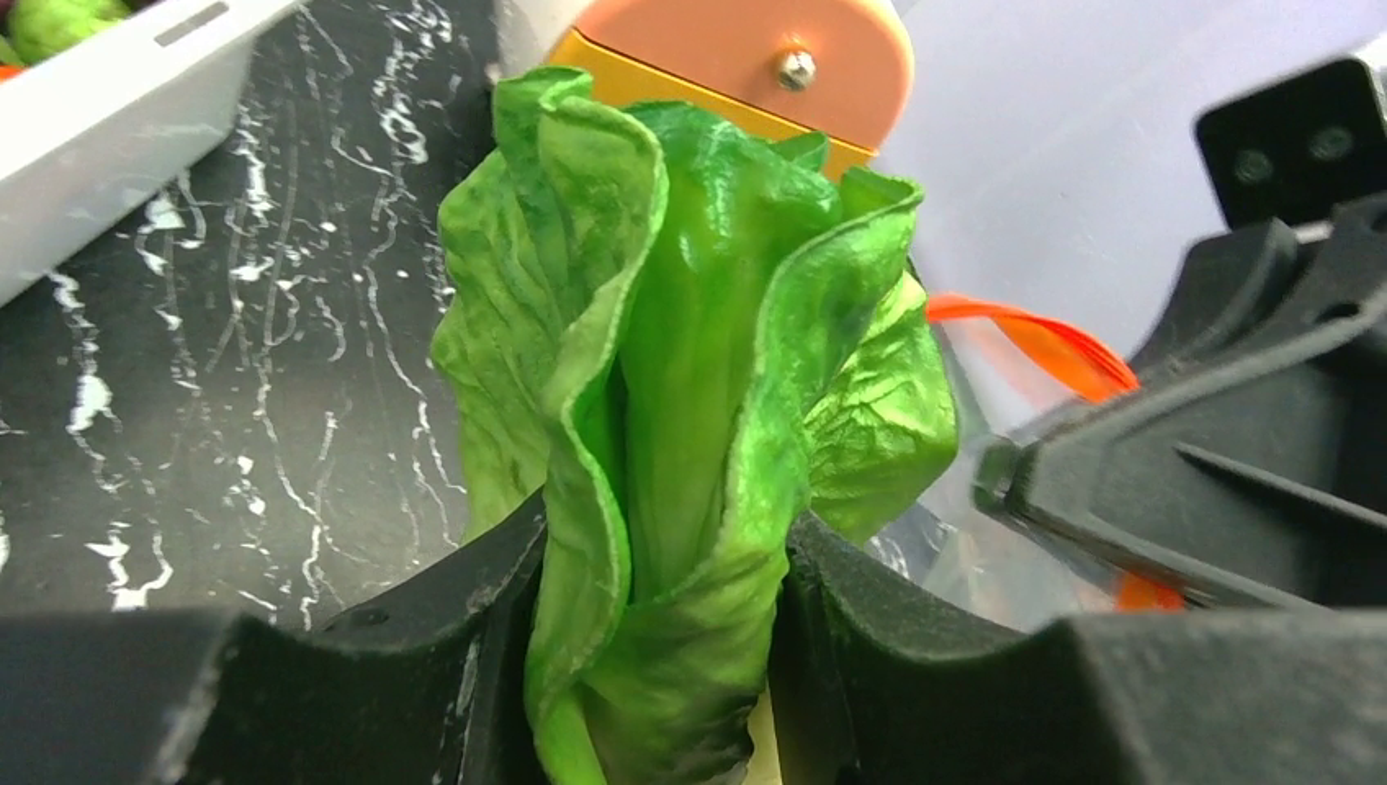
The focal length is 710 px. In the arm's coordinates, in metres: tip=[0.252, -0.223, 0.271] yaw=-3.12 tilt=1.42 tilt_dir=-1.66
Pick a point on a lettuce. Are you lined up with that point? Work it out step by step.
Lettuce: pixel (686, 352)
Where the gripper would land if it went straight down: (373, 656)
Offset right in the picture ~ -0.036 m, ignoring height (the point only appears right of the landing spot because of the viewpoint)
Offset up in the picture ~ -0.010 m, ignoring height (the point only appears above the landing spot because of the viewpoint)
Picture right, in the arm's axes = (cos(yaw), sin(yaw)) = (cos(-3.12), sin(-3.12)) = (-1.000, -0.022)
Picture up, in the arm's axes = (-sin(yaw), cos(yaw)) = (0.022, -1.000)
Move = offset right * picture right + offset up * picture up = -0.036 * (-1.000, -0.022) + (-0.010) * (0.022, -1.000) = (0.036, 0.011) m
Goal = tip + move = (0.252, -0.223) + (0.036, 0.011) = (0.288, -0.212) m
Distance to move = sqrt(0.036**2 + 0.011**2) = 0.038 m
Lined up (within 0.02 m)? 0.038 >= 0.02, so no
